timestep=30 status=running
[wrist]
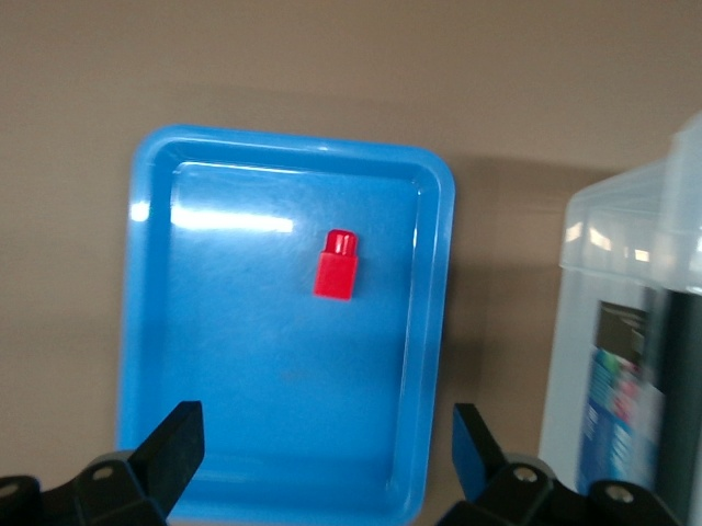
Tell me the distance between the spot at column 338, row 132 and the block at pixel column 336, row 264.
Around 11.9 centimetres
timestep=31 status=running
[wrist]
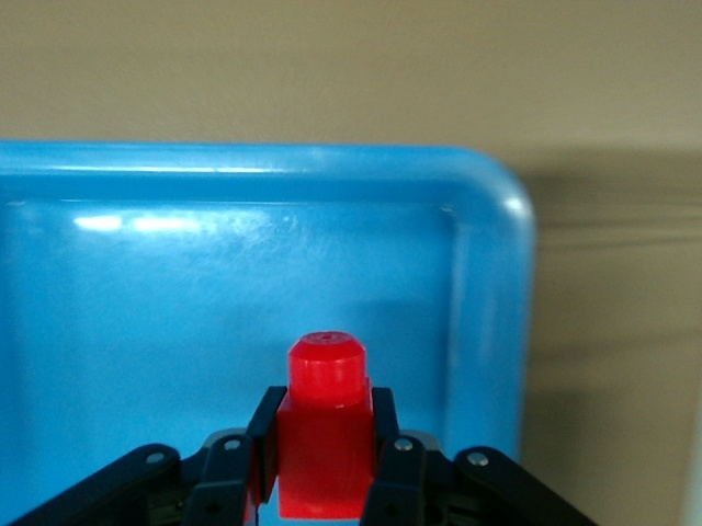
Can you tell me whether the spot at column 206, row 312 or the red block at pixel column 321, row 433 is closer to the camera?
The red block at pixel column 321, row 433
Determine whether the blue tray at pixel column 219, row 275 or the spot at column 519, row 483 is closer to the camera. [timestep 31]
The spot at column 519, row 483
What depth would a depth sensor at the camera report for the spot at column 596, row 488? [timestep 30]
Around 9.9 centimetres
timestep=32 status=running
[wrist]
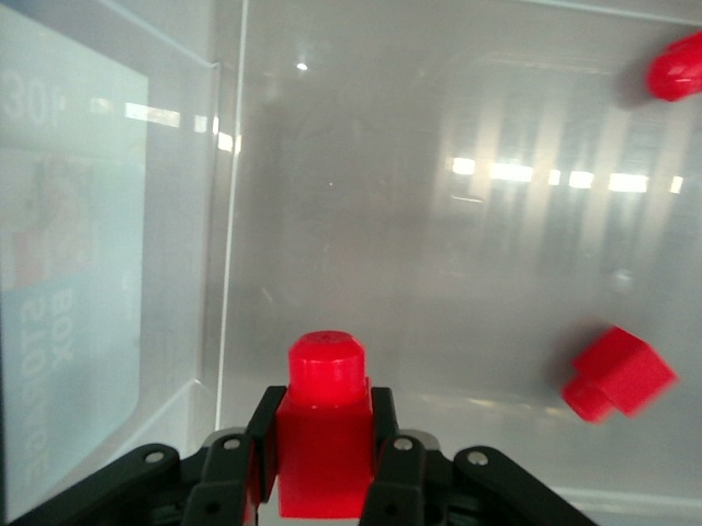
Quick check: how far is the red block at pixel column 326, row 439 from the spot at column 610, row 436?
Around 24.2 centimetres
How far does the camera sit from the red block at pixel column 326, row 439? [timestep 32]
Around 13.5 centimetres
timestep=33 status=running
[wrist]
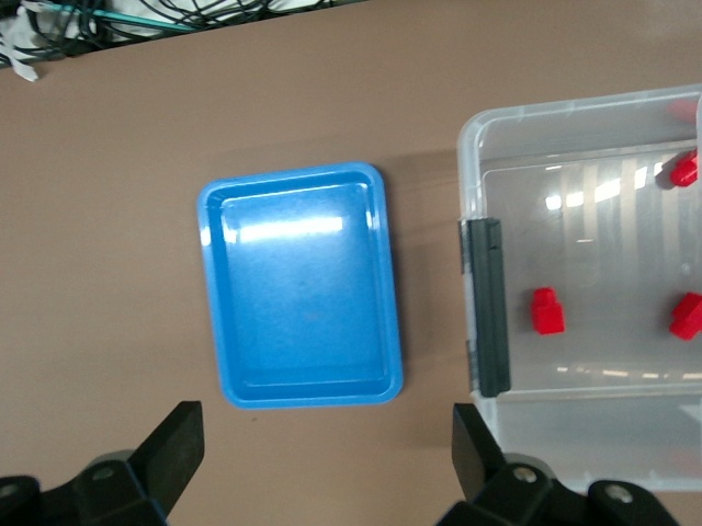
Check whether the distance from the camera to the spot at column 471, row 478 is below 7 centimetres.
No
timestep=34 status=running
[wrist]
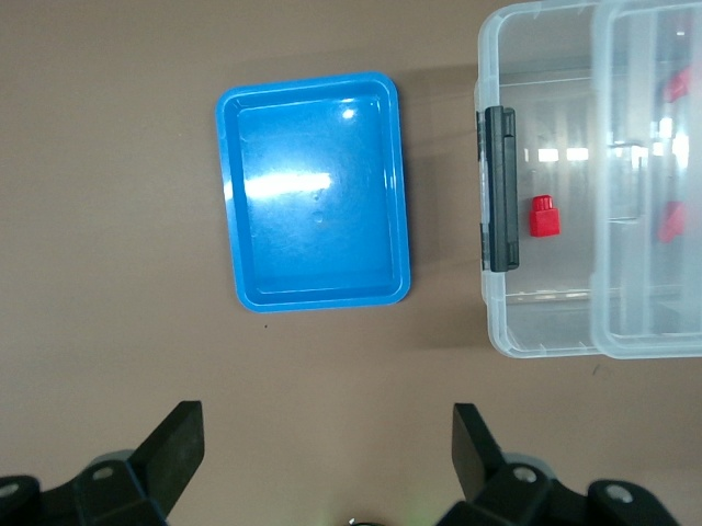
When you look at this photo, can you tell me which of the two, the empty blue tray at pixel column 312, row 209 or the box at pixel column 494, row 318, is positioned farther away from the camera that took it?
The empty blue tray
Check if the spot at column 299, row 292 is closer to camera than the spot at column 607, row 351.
No
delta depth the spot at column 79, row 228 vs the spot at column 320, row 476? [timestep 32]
Around 9.9 centimetres
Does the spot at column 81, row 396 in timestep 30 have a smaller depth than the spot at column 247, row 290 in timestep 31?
No
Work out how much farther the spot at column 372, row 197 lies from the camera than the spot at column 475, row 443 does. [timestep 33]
Around 44.7 centimetres
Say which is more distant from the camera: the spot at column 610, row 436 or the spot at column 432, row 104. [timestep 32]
The spot at column 610, row 436
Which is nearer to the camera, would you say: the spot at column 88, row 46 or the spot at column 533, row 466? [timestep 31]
The spot at column 88, row 46
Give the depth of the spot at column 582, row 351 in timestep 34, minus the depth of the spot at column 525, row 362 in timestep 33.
-11.0 centimetres
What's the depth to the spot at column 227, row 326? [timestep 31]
Around 20.5 centimetres
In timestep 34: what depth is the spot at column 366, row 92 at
Around 60.9 centimetres
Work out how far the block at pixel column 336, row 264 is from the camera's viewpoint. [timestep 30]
Around 34.8 centimetres
